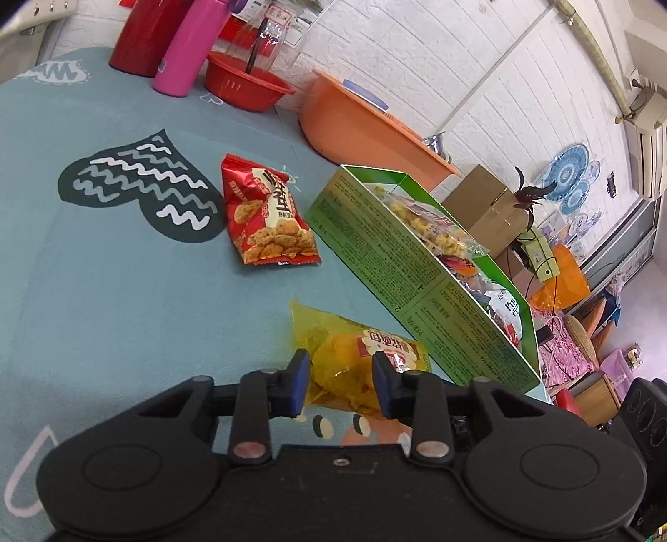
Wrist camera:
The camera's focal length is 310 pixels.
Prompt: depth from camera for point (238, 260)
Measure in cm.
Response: Roughly 21 centimetres.

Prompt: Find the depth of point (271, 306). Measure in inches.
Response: Depth: 8 inches.

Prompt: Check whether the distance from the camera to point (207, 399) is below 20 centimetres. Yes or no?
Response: Yes.

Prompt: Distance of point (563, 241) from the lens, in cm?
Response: The depth is 139 centimetres.

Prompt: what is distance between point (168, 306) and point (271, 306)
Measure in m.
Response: ~0.07 metres

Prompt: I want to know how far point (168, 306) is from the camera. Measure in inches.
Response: That's 6 inches.

